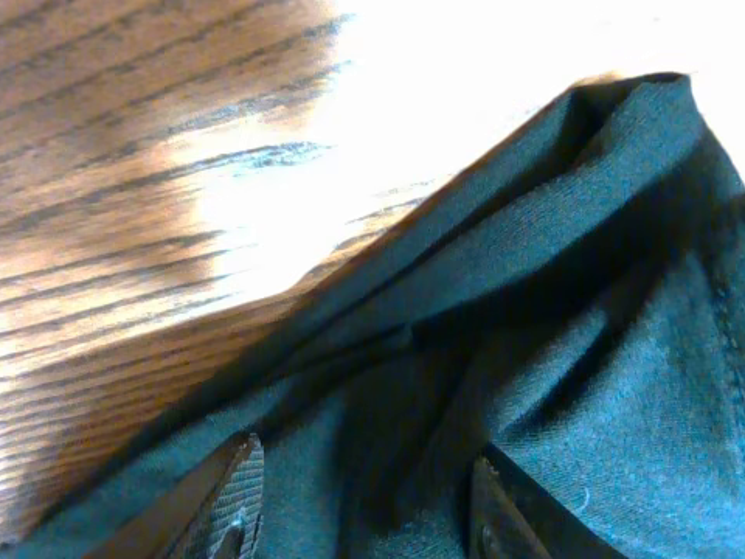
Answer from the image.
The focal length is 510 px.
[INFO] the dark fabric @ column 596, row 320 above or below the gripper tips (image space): above
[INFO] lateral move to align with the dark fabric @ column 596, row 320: right: 2.0 in
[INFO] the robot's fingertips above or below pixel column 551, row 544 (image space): above
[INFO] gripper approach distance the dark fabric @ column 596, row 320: 0.9 in
